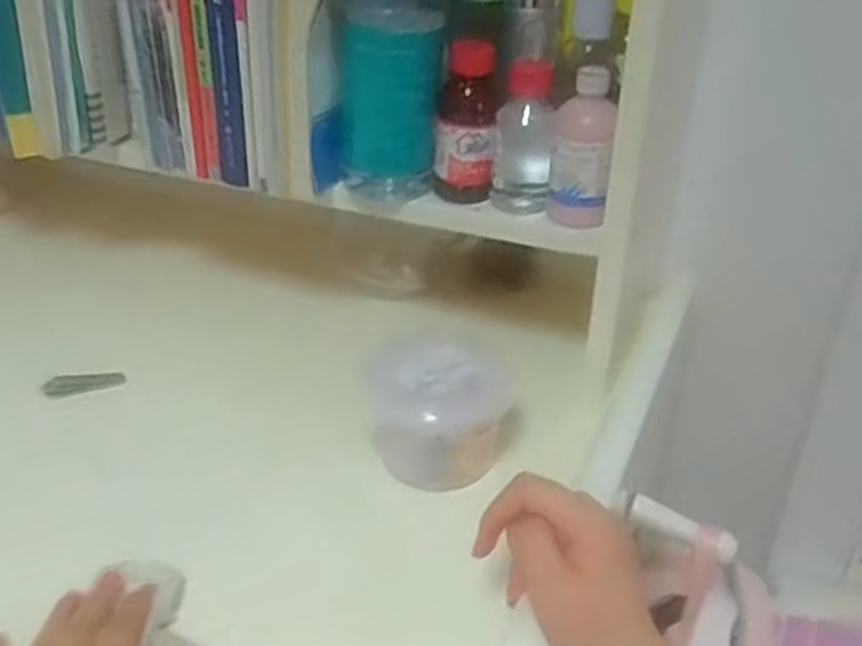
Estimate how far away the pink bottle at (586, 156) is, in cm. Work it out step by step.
Edges: (592, 64), (571, 228)
True span ≈ 10.8 cm
Span in the image = √((592 − 571)² + (228 − 64)²) = 165 px
Focal length ≈ 830 px
Distance from the camera = focal length × true span ÷ span in the image = 830 × 10.8 ÷ 165 = 54.3 cm
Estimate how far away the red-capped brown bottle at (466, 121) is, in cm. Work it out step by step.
Edges: (472, 38), (459, 203)
True span ≈ 11.6 cm
Span in the image = √((472 − 459)² + (203 − 38)²) = 166 px
Distance from the camera = focal length × true span ÷ span in the image = 830 × 11.6 ÷ 166 = 58.0 cm
